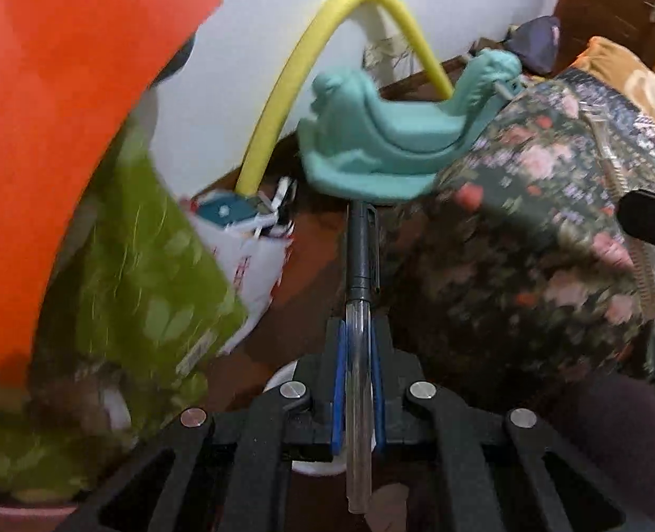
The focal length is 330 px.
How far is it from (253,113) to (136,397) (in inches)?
27.49

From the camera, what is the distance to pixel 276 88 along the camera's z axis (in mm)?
724

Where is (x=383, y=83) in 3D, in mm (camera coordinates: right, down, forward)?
(195, -673, 1048)

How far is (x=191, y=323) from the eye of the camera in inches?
11.31

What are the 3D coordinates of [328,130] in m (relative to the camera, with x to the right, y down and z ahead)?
(-0.002, -0.319, 0.719)

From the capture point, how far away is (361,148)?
2.462 ft

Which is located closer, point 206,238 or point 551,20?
point 206,238

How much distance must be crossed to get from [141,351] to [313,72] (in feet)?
2.656

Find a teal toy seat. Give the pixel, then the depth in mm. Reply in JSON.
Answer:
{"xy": [391, 138], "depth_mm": 743}

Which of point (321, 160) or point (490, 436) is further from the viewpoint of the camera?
point (321, 160)

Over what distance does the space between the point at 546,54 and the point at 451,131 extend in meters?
1.461

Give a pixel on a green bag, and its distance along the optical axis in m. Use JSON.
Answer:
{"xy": [159, 286], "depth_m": 0.226}

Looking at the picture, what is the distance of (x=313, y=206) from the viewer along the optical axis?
2.890 feet

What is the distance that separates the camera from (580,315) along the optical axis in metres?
0.260

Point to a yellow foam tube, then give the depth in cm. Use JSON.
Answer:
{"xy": [301, 48], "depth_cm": 66.7}

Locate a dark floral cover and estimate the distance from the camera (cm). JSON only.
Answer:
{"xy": [570, 244], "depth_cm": 24.4}

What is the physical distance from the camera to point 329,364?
0.096 meters

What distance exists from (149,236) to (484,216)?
278 millimetres

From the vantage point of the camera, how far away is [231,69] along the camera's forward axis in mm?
609

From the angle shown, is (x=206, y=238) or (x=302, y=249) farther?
(x=302, y=249)

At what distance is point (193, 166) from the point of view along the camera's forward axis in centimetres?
72.6

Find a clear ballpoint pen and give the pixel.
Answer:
[359,275]

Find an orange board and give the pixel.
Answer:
[53, 117]
